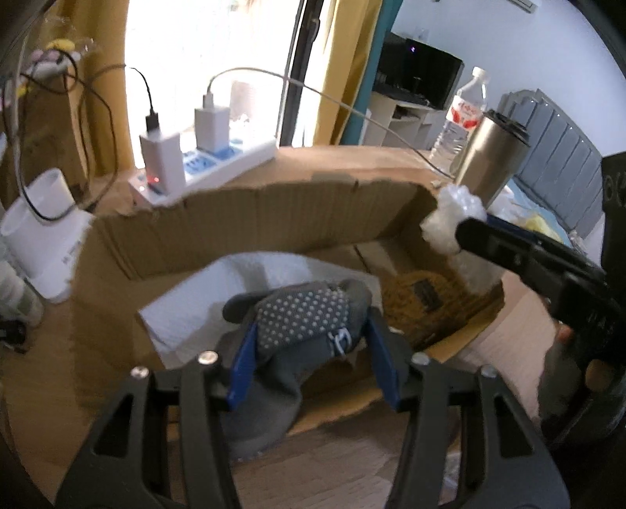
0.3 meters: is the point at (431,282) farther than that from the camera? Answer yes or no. no
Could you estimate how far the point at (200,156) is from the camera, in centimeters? 23.6 centimeters
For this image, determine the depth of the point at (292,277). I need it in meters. 0.159 meters
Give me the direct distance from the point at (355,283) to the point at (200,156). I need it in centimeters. 22.5 centimeters
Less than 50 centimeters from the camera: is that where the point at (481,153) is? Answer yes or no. yes
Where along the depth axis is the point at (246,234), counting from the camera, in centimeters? 16.2 centimeters
